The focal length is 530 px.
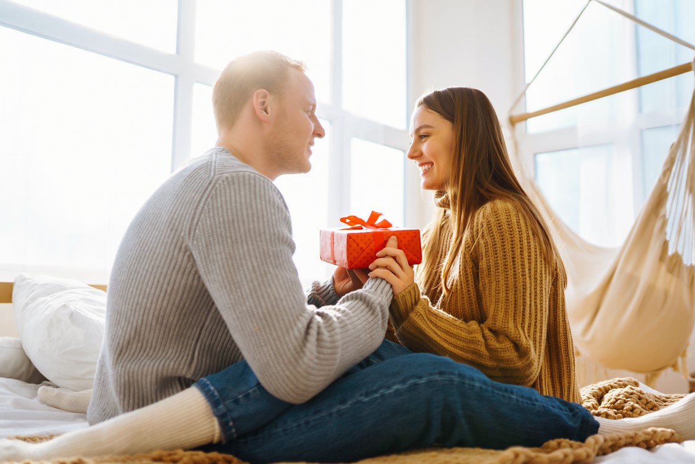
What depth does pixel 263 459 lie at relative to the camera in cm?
78

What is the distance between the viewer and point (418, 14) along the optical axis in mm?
3304

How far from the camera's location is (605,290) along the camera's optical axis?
1.99 m

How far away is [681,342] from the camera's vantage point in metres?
1.85

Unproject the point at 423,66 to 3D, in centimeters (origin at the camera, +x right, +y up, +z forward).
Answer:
(47, 102, 328)

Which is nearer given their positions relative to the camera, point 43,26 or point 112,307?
point 112,307

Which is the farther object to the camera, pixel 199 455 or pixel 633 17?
pixel 633 17

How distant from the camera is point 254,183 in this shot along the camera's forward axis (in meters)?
0.81

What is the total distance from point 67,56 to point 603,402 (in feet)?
6.18

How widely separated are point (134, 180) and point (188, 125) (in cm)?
32

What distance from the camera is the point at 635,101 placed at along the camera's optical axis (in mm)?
2418

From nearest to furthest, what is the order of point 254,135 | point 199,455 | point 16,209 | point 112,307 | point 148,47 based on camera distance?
point 199,455 < point 112,307 < point 254,135 < point 16,209 < point 148,47

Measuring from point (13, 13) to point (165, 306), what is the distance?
1.35m

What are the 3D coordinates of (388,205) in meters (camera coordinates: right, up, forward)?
(0.23, 0.15, 3.00)

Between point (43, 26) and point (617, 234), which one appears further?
point (617, 234)

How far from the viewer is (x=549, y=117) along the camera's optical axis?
2849 mm

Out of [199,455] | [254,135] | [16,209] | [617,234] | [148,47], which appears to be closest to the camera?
[199,455]

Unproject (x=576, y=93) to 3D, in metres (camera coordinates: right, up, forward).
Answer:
(1.17, 0.71, 2.69)

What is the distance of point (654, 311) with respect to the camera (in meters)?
1.86

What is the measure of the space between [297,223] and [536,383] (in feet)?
4.95

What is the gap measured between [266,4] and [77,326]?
171 cm

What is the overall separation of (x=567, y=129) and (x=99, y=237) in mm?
2255

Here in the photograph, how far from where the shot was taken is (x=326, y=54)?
2.71 meters
